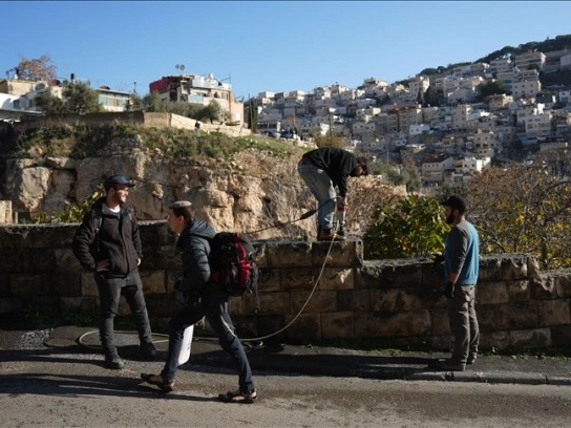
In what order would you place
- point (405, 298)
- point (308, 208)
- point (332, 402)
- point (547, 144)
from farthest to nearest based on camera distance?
point (547, 144) > point (308, 208) > point (405, 298) > point (332, 402)

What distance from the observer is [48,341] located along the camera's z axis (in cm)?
643

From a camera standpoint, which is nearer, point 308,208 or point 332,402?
point 332,402

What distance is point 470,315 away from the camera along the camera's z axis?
20.3 ft

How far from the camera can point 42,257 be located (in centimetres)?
713

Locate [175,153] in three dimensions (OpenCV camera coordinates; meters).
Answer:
(-7.22, -3.98, 42.58)

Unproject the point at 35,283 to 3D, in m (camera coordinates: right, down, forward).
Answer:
(-2.76, 0.77, 7.16)

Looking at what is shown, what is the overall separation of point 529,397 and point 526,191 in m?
8.01

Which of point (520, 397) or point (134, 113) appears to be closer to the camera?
point (520, 397)

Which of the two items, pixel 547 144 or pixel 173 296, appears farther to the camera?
pixel 547 144

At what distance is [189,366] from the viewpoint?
603 cm

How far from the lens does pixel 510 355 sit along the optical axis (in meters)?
6.73

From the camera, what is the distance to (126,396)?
516cm

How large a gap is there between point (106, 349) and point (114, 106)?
63376mm

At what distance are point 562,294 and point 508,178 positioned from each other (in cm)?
1047

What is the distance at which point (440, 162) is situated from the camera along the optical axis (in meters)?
73.9

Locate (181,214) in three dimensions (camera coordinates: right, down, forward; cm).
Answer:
(-86, 0, 534)

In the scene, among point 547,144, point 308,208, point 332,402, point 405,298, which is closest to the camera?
point 332,402

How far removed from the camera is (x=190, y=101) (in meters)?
74.0

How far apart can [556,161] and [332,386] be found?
44.1ft

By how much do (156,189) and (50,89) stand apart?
29.4m

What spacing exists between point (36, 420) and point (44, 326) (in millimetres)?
2370

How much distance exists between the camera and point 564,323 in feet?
22.6
